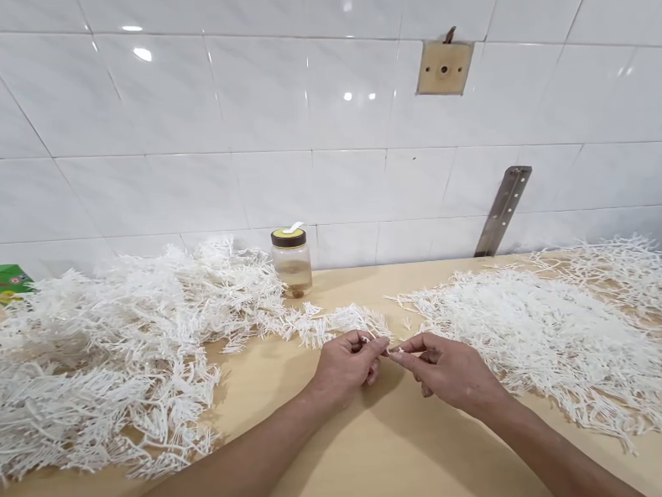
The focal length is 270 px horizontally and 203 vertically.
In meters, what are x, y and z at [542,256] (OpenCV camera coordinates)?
(0.567, 0.030, 0.724)

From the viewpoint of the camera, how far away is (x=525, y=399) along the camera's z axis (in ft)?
1.105

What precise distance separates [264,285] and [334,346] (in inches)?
8.08

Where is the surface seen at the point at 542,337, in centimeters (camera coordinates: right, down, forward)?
(33.2, 18.7, 41.2)

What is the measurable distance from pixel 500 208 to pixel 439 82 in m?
0.382

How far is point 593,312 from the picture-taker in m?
0.479

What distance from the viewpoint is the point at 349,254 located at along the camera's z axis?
2.211ft

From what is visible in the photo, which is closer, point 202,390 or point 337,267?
point 202,390

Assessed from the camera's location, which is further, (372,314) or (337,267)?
(337,267)

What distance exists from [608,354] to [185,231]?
2.613 ft

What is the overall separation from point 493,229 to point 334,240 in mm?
414

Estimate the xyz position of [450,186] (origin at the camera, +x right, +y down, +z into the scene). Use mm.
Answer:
(270, -183, 621)

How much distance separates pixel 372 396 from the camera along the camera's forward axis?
1.122 feet

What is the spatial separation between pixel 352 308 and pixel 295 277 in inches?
6.81

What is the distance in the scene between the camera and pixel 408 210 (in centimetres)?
64.3

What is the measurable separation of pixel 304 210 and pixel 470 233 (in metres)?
0.438

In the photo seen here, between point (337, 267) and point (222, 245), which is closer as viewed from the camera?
point (222, 245)

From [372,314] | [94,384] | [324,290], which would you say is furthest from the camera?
[324,290]

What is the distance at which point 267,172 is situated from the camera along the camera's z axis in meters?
0.535

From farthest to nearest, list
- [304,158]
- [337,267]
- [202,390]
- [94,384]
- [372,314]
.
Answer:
[337,267]
[304,158]
[372,314]
[202,390]
[94,384]

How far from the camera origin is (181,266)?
0.435m

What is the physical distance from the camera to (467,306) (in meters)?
0.469

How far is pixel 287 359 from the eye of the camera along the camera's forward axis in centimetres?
39.9
